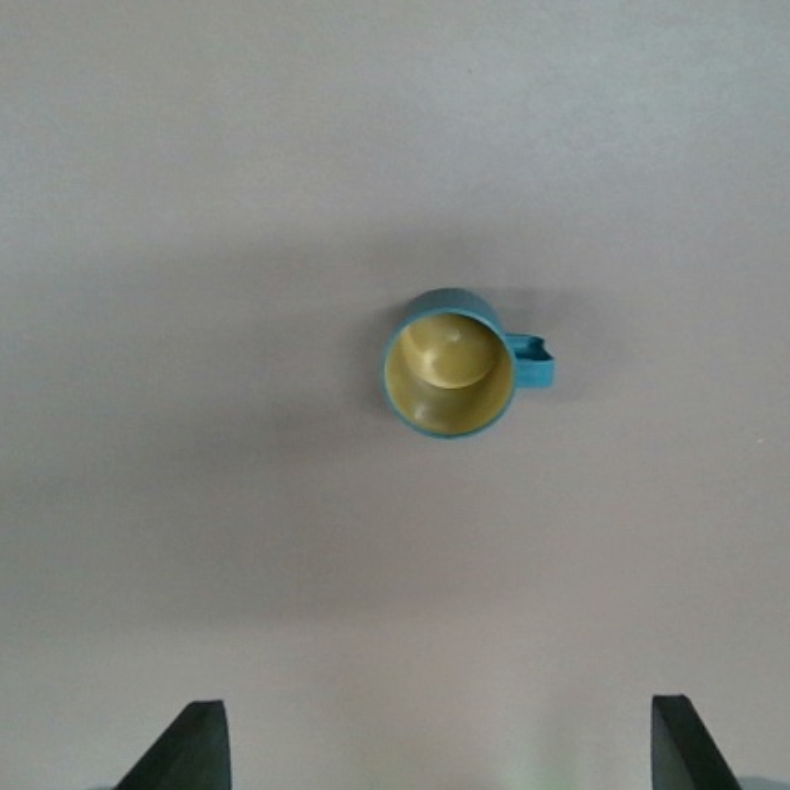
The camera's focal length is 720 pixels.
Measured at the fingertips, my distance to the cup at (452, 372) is 0.37 meters.
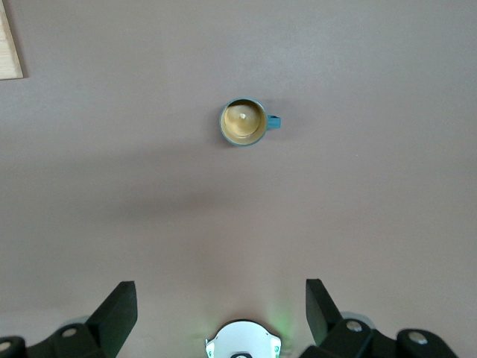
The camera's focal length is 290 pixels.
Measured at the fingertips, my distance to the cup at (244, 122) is 0.44 meters.
